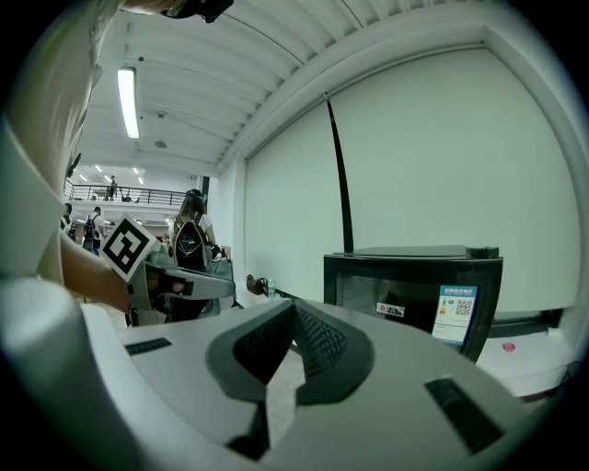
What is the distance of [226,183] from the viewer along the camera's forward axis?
2.419 metres

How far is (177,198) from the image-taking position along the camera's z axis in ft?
17.762

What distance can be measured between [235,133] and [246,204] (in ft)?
4.161

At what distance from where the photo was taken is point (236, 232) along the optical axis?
6.978 feet

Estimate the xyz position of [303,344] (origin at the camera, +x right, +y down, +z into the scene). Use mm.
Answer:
(6, 84, 88)

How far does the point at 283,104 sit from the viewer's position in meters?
1.250

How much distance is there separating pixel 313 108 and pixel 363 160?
932mm

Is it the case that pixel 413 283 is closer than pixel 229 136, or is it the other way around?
pixel 413 283

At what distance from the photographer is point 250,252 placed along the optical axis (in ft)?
6.608

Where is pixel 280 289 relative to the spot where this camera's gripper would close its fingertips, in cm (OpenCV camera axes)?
(-16.7, 60.0, 141.7)

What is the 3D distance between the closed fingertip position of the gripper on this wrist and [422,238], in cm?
93.5

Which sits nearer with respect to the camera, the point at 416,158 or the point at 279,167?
the point at 416,158

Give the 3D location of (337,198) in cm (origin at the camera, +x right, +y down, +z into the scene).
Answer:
(33.1, -27.2, 105.8)

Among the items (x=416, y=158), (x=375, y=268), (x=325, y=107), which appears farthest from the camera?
(x=325, y=107)

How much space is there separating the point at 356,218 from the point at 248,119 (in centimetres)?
212.4

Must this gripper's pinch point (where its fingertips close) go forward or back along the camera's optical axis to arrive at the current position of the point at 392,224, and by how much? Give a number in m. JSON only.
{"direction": "forward", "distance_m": 0.691}

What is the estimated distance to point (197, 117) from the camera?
141.3cm

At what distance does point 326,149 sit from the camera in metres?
1.127

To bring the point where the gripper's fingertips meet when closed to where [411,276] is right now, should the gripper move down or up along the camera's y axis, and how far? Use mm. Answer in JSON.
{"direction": "down", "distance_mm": 26}

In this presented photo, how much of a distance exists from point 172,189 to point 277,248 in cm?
720.5

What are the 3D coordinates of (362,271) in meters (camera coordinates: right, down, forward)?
(0.145, 0.086, 0.279)

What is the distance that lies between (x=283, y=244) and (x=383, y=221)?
3.223ft

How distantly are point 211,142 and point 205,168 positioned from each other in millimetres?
841

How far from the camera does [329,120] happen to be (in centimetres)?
109.4

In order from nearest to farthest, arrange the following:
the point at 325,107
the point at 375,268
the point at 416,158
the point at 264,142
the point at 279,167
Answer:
the point at 375,268 < the point at 416,158 < the point at 325,107 < the point at 279,167 < the point at 264,142

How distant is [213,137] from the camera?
1.939 meters

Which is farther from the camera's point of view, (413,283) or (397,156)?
(397,156)
